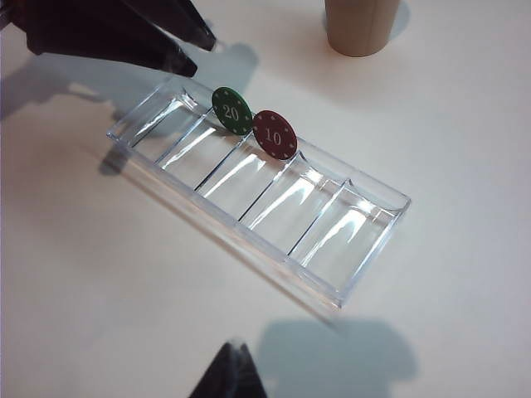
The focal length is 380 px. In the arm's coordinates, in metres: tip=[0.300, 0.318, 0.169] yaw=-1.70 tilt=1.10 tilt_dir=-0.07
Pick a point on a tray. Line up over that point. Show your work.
Tray: at (319, 217)
Where the gripper would land: (281, 390)
Error right in the picture ≈ 0.026 m
Error up in the picture ≈ 0.103 m
Picture right, in the arm's axes = (cos(yaw), sin(yaw)) = (cos(-1.70), sin(-1.70)) = (-0.129, -0.992)
Picture up, in the arm's axes = (-sin(yaw), cos(yaw)) = (0.992, -0.129)
Move = error right * picture right + error up * picture up = 0.026 * (-0.129, -0.992) + 0.103 * (0.992, -0.129) = (0.099, -0.039) m
Goal = tip + move = (0.300, 0.318) + (0.099, -0.039) = (0.399, 0.279) m
Length of the move = sqrt(0.099^2 + (-0.039)^2) = 0.106 m
Lined up before the move (within 0.02 m)? 0.106 >= 0.02, so no
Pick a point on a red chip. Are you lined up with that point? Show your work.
Red chip: at (275, 136)
Where the gripper would land: (281, 390)
Error right in the picture ≈ -0.003 m
Error up in the picture ≈ 0.154 m
Picture right, in the arm's axes = (cos(yaw), sin(yaw)) = (cos(-1.70), sin(-1.70)) = (-0.129, -0.992)
Picture up, in the arm's axes = (-sin(yaw), cos(yaw)) = (0.992, -0.129)
Move = error right * picture right + error up * picture up = -0.003 * (-0.129, -0.992) + 0.154 * (0.992, -0.129) = (0.153, -0.017) m
Goal = tip + move = (0.300, 0.318) + (0.153, -0.017) = (0.453, 0.301) m
Length of the move = sqrt(0.153^2 + (-0.017)^2) = 0.154 m
Lined up (within 0.02 m)? 0.154 >= 0.02, so no
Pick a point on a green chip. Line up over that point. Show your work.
Green chip: at (231, 108)
Where the gripper would land: (281, 390)
Error right in the picture ≈ -0.035 m
Error up in the picture ≈ 0.179 m
Picture right, in the arm's axes = (cos(yaw), sin(yaw)) = (cos(-1.70), sin(-1.70)) = (-0.129, -0.992)
Picture up, in the arm's axes = (-sin(yaw), cos(yaw)) = (0.992, -0.129)
Move = error right * picture right + error up * picture up = -0.035 * (-0.129, -0.992) + 0.179 * (0.992, -0.129) = (0.182, 0.012) m
Goal = tip + move = (0.300, 0.318) + (0.182, 0.012) = (0.482, 0.330) m
Length of the move = sqrt(0.182^2 + 0.012^2) = 0.182 m
Lined up before the move (within 0.02 m)? 0.182 >= 0.02, so no
